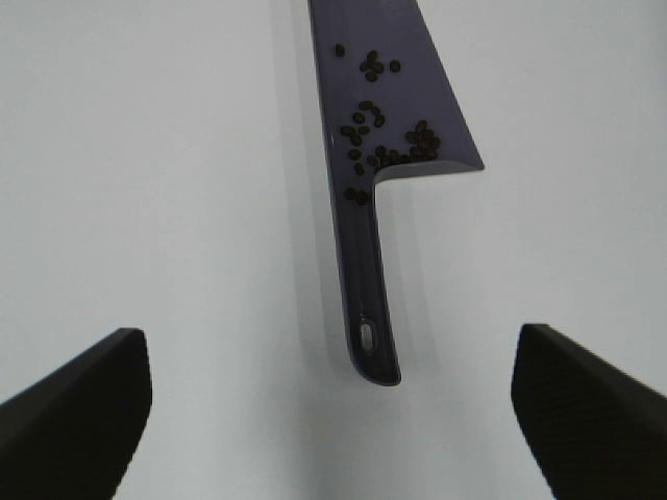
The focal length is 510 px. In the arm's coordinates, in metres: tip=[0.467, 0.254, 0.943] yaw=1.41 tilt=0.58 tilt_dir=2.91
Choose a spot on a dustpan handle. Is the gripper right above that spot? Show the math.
Dustpan handle: at (371, 332)
Spot straight below the gripper: (306, 348)
Error right in the image ~ 0.041 m
Error up in the image ~ 0.011 m
Image right, in the arm's axes = (cos(yaw), sin(yaw)) = (cos(1.41), sin(1.41)) = (0.160, 0.987)
Image up, in the arm's axes = (-sin(yaw), cos(yaw)) = (-0.987, 0.160)
Move = error right * image right + error up * image up = 0.041 * (0.160, 0.987) + 0.011 * (-0.987, 0.160) = (-0.004, 0.042) m
New position = tip + move = (0.467, 0.254) + (-0.004, 0.042) = (0.463, 0.296) m
Length of the move = sqrt((-0.004)**2 + 0.042**2) = 0.042 m
Lined up (within 0.02 m)? 0.042 >= 0.02, so no
